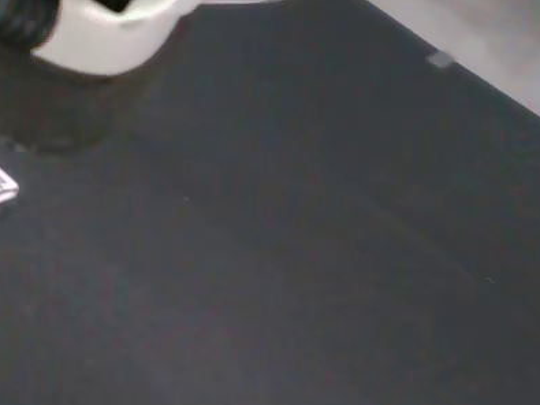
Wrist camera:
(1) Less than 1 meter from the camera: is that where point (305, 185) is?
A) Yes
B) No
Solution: A
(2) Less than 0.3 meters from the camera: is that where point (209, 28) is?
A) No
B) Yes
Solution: A
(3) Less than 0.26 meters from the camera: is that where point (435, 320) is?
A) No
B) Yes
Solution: A
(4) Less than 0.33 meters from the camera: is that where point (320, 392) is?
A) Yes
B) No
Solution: B
